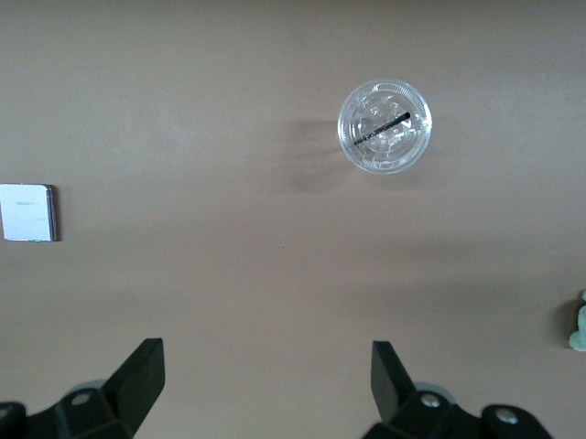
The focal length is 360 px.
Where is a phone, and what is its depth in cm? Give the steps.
Position in the image: (27, 212)
Endpoints: (28, 184), (28, 240)
Size in the image = 240 - 184 = 56 px
True size ≈ 8.7 cm
Distance = focal length × true size / size in the image = 360 × 8.7 / 56 = 55.9 cm
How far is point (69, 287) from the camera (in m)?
0.559
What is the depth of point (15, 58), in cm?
50.9
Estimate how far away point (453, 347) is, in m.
0.555
